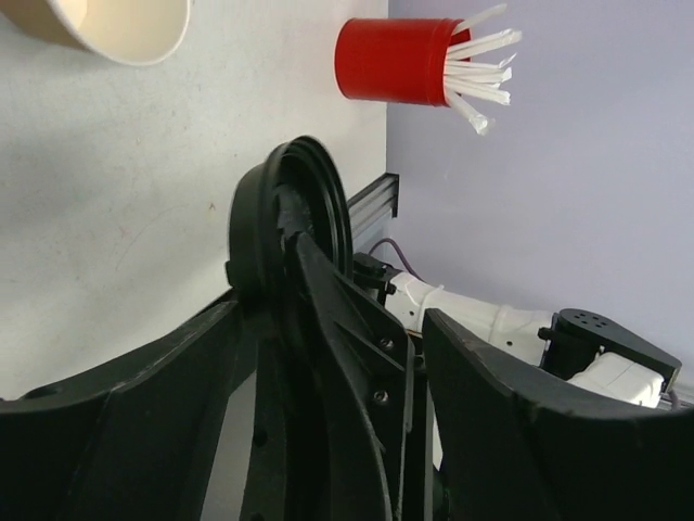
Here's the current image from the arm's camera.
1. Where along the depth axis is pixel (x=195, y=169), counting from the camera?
41.4 cm.
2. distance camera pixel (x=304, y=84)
52.4 cm.
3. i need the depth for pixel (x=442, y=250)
87.8 cm.
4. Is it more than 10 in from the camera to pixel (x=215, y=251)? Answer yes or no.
Yes.
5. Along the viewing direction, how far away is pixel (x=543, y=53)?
62.6 cm.
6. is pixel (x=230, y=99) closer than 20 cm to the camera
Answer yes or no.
No.
